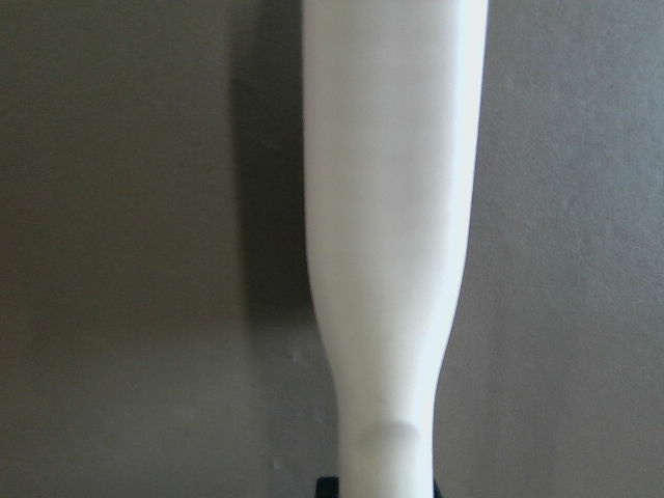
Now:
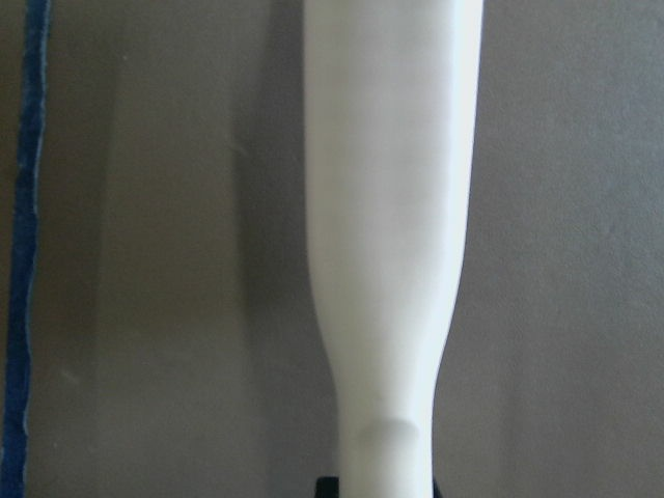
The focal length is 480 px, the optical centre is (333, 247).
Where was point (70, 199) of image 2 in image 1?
out of view
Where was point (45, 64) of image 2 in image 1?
out of view
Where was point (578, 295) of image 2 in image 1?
[533, 273]
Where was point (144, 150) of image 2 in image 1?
[44, 103]
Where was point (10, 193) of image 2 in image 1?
out of view
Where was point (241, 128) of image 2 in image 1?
[159, 79]
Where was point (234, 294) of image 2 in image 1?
[155, 270]
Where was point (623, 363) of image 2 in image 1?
[577, 346]
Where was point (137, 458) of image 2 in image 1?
[46, 453]
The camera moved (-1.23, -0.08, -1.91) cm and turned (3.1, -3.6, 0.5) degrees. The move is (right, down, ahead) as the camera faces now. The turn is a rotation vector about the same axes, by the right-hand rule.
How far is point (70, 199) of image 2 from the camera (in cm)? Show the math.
Match in image 1: out of view, so can't triangulate
Depth by eye ~ 18.2 cm
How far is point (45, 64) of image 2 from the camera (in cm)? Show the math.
Match in image 1: out of view, so can't triangulate
Depth by eye ~ 17.9 cm
